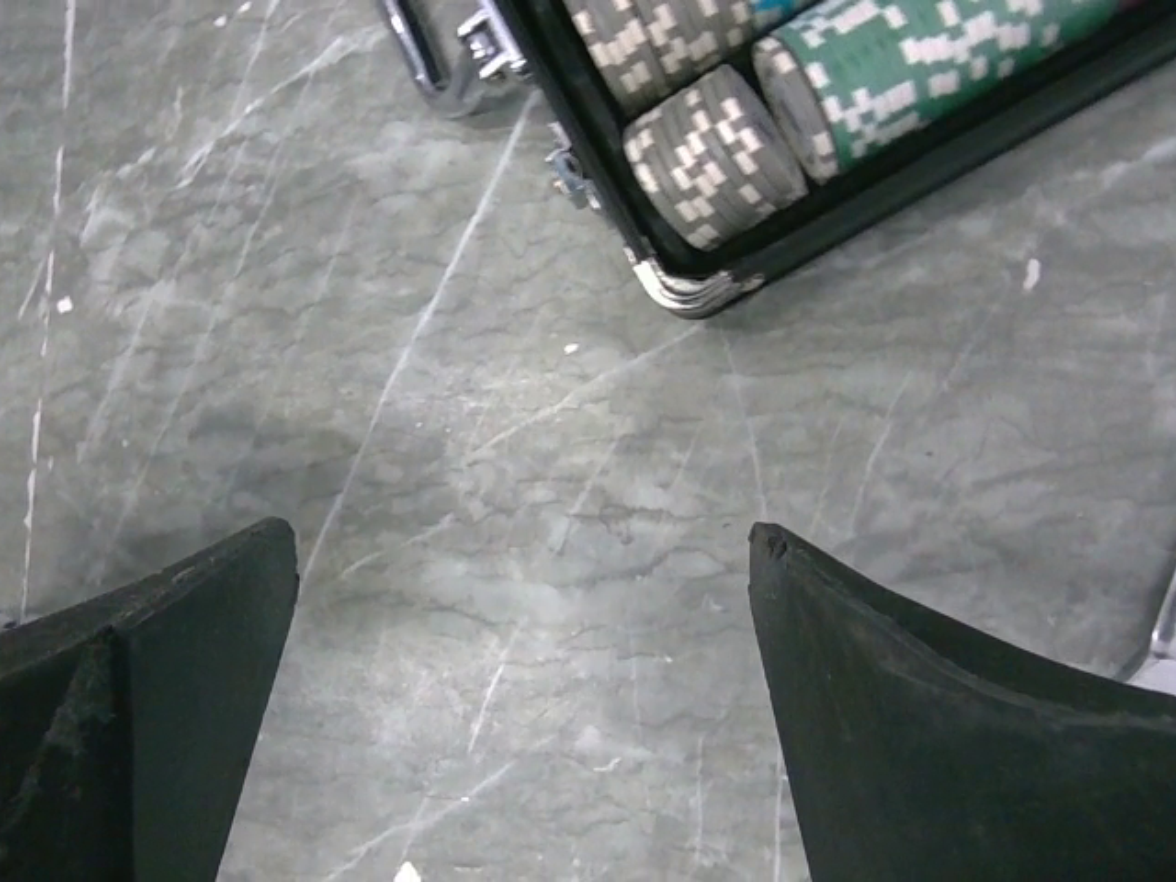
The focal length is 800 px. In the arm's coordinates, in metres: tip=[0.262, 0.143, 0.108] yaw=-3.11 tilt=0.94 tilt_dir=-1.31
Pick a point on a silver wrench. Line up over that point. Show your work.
Silver wrench: pixel (1169, 669)
Going straight down, the gripper lands at: (630, 509)
Error right in the image: about 0.139 m
Error up in the image: about -0.039 m
Image right, in the arm's axes = (cos(yaw), sin(yaw)) = (cos(-3.11), sin(-3.11)) = (-1.000, -0.032)
Image up, in the arm's axes = (-sin(yaw), cos(yaw)) = (0.032, -1.000)
Move = error right * image right + error up * image up = 0.139 * (-1.000, -0.032) + (-0.039) * (0.032, -1.000) = (-0.140, 0.035) m
Target = tip + move = (0.262, 0.143) + (-0.140, 0.035) = (0.122, 0.178) m
Distance to move = sqrt((-0.140)^2 + 0.035^2) = 0.144 m
Lined up already (within 0.02 m)? 0.144 >= 0.02, so no
